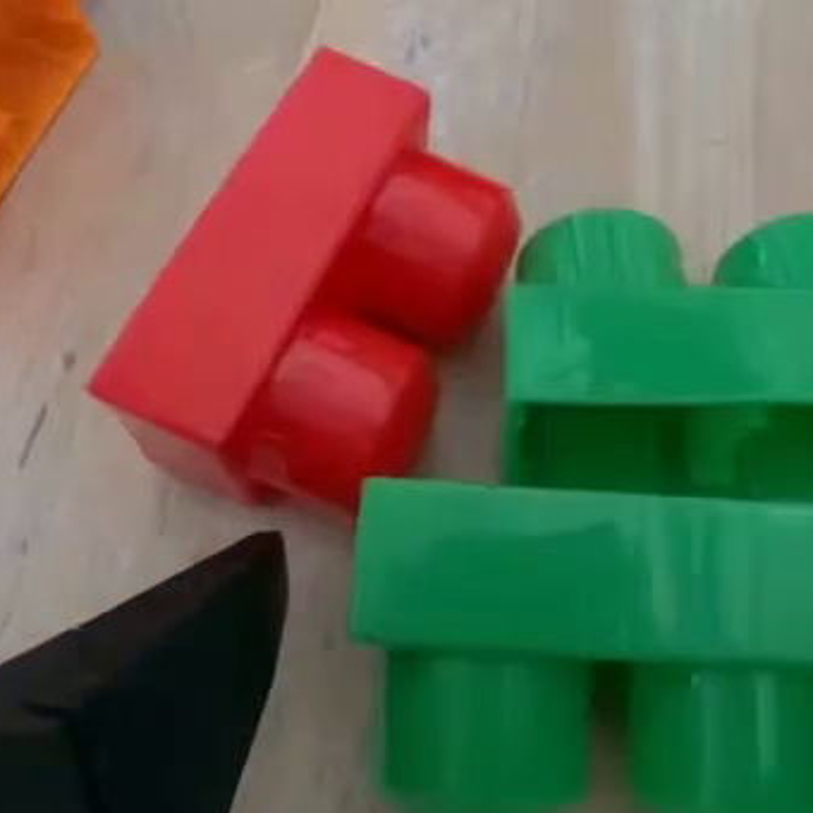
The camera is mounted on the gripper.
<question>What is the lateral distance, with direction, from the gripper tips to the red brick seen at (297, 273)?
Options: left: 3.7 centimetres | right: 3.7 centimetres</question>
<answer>left: 3.7 centimetres</answer>
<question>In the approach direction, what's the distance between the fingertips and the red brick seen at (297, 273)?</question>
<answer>0.6 centimetres</answer>
